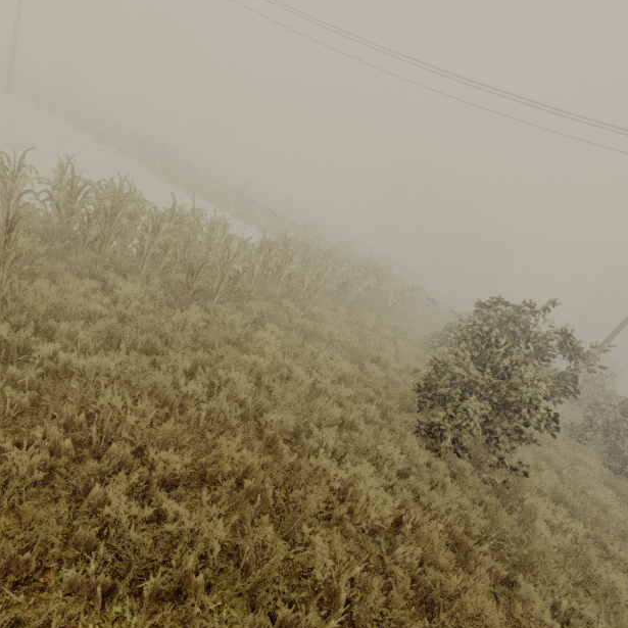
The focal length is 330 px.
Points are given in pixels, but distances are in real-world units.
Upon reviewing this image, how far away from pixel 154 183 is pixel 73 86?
30646 millimetres

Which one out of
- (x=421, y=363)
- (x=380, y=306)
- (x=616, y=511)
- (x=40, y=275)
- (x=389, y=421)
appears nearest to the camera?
(x=40, y=275)

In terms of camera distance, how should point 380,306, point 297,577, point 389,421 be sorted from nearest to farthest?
1. point 297,577
2. point 389,421
3. point 380,306

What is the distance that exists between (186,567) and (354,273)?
573 inches

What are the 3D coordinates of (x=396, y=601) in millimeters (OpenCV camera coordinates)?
(877, 3060, 3485)

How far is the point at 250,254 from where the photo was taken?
11221 mm

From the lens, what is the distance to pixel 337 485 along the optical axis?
14.2 ft

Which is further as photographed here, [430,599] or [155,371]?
[155,371]

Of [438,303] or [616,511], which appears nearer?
[616,511]

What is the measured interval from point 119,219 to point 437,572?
301 inches

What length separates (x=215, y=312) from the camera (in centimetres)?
687

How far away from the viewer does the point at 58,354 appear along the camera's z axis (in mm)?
4201

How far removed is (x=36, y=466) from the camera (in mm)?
2768

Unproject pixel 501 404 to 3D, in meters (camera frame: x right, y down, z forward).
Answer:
(3.80, 1.84, 6.67)

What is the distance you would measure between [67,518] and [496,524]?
5708 mm

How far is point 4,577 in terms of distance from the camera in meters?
2.44

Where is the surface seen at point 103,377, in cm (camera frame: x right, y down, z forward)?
(-263, 79, 404)

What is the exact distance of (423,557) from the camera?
419 cm

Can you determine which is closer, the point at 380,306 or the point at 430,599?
the point at 430,599

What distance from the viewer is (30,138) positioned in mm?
16902

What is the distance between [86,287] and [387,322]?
10.6 metres
